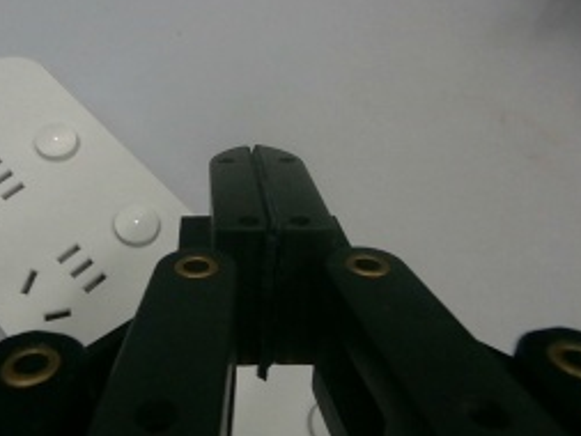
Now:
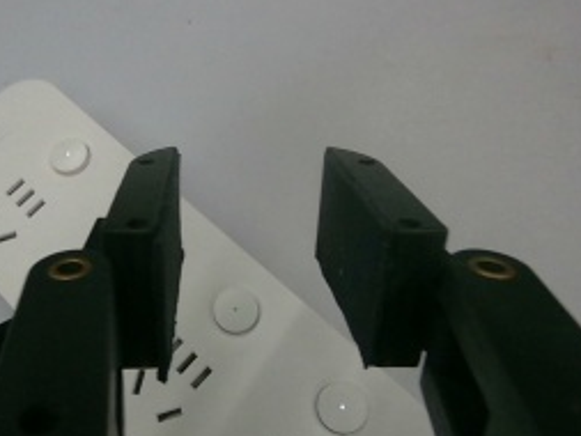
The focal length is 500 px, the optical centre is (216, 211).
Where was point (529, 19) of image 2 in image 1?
[485, 83]
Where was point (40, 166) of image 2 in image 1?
[21, 147]
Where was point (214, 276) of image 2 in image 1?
hidden
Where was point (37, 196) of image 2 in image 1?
[16, 178]
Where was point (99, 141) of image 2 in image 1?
[90, 129]
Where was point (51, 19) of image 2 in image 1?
[32, 6]
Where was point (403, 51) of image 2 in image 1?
[379, 93]
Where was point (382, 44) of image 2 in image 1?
[360, 84]
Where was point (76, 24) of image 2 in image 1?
[59, 15]
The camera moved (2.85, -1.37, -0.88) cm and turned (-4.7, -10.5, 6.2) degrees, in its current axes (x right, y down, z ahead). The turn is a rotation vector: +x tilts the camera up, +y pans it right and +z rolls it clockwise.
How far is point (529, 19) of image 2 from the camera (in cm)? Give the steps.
Same point in image 1: (485, 83)
Lens distortion: small
Corrected for the turn = (485, 83) rotated by (4.7, 10.5, -6.2) degrees = (607, -20)
Disparity in x = 607 - 529 = 78 px
Pixels from centre = 607 - 216 = 391 px
Depth = (focal length × move right - pixels from centre × move ahead) / disparity = (500 × 2.85 - 391 × (-0.88)) / 78 = (1425 - (-344.08)) / 78 = 1769.08 / 78 = 22.7 cm
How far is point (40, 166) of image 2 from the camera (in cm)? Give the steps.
Same point in image 1: (21, 147)
Lens distortion: small
Corrected for the turn = (21, 147) rotated by (4.7, 10.5, -6.2) degrees = (111, 125)
Disparity in x = 111 - 40 = 71 px
Pixels from centre = 111 - 216 = -105 px
Depth = (focal length × move right - pixels from centre × move ahead) / disparity = (500 × 2.85 - (-105) × (-0.88)) / 71 = (1425 - 92.4) / 71 = 1332.6 / 71 = 18.8 cm
